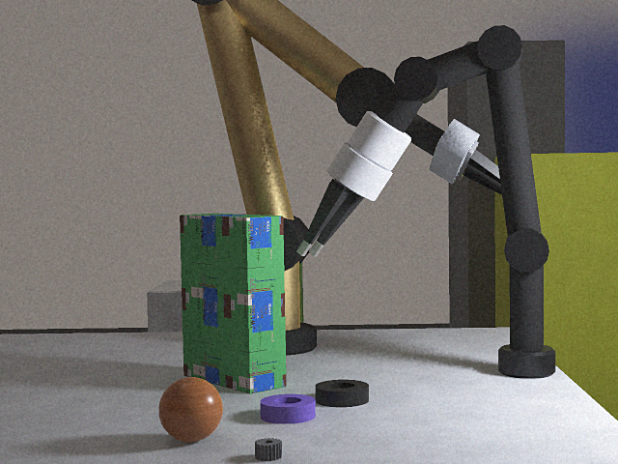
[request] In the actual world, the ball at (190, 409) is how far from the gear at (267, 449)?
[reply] 10 cm
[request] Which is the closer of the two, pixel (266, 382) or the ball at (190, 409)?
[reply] the ball at (190, 409)
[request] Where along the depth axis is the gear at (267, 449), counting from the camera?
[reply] 92 cm
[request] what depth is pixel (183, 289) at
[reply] 131 cm
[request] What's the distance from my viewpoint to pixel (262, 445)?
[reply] 92 cm
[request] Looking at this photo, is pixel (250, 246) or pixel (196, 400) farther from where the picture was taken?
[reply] pixel (250, 246)
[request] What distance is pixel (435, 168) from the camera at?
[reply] 147 cm
